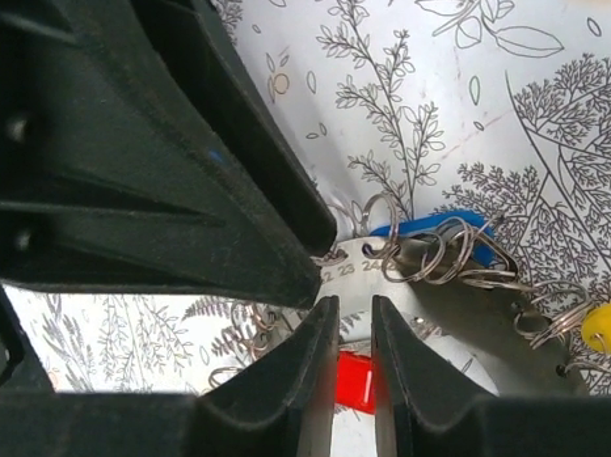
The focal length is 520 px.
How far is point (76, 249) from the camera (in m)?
0.131
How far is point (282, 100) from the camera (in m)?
0.200
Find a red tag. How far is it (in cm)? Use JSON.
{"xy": [355, 386], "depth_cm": 19.7}
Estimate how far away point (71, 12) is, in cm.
8.9
